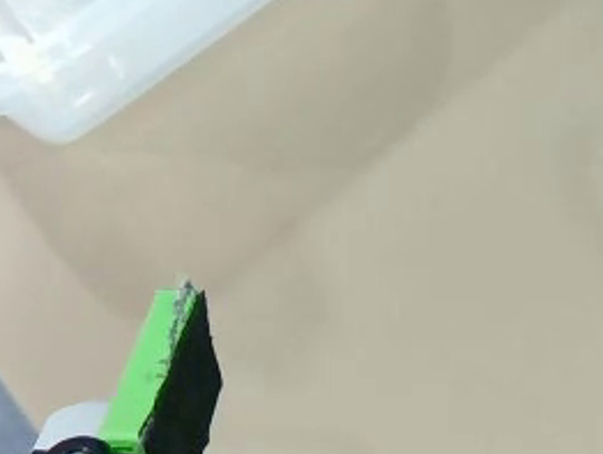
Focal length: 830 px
From the camera's point of view, is the point at [576, 153] more than 900 millimetres away? Write 1 for yes and 0 for no.
Answer: 0
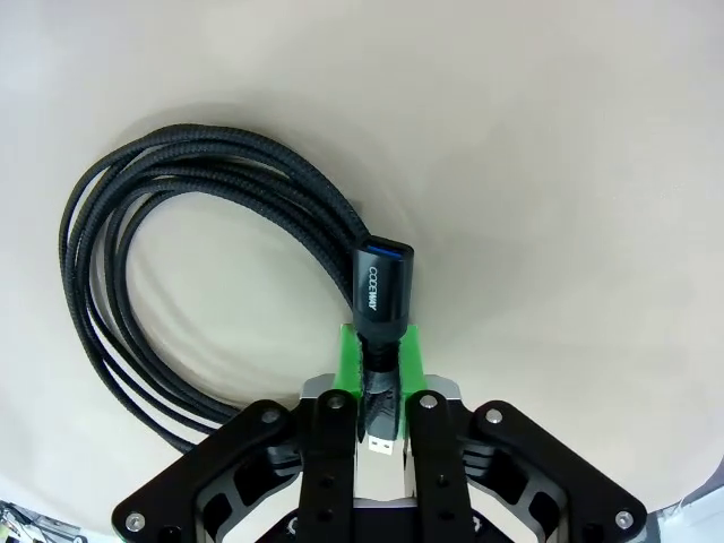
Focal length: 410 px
From the camera's point of view, is the point at [353, 170] more than 200 millimetres away? Write 1 for yes and 0 for no.
Answer: 0
